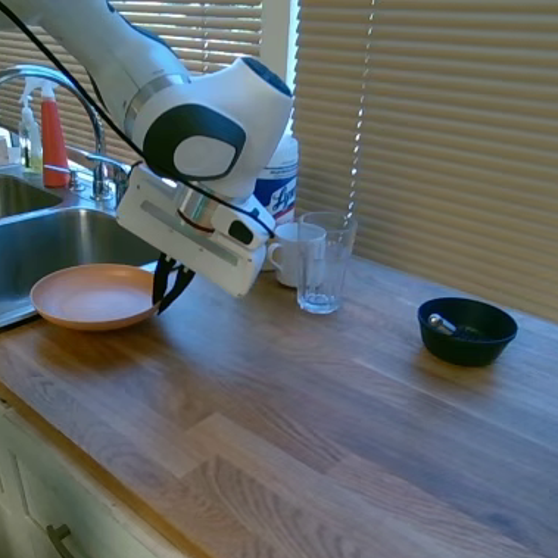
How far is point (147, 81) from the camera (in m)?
0.57
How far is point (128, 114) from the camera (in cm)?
57.5
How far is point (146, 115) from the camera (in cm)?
55.4
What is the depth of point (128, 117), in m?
0.58
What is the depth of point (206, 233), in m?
0.70
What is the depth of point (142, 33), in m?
0.61
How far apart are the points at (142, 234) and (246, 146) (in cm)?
19.5
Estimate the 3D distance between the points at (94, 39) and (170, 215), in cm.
21.3
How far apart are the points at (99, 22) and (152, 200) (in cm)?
20.7
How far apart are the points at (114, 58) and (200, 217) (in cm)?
18.5
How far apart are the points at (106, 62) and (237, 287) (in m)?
0.29
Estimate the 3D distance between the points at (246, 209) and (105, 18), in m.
0.24
